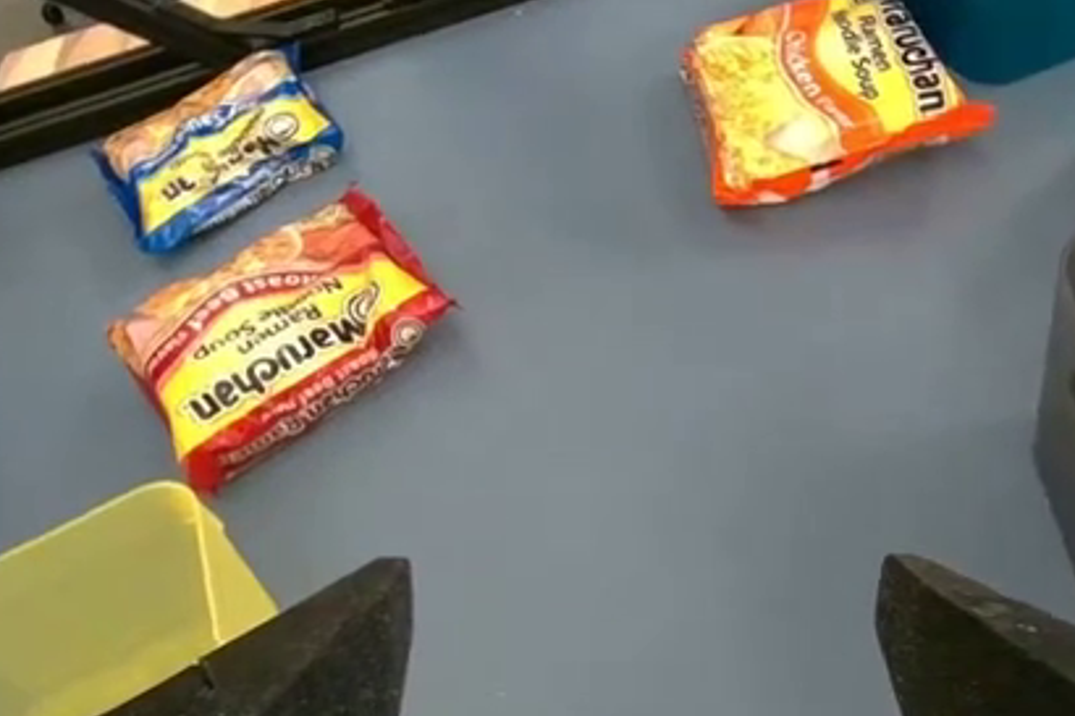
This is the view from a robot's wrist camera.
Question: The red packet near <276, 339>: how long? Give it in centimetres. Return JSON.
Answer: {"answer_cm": 13.0}

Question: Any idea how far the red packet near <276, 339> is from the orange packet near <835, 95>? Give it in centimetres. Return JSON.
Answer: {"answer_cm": 26.8}

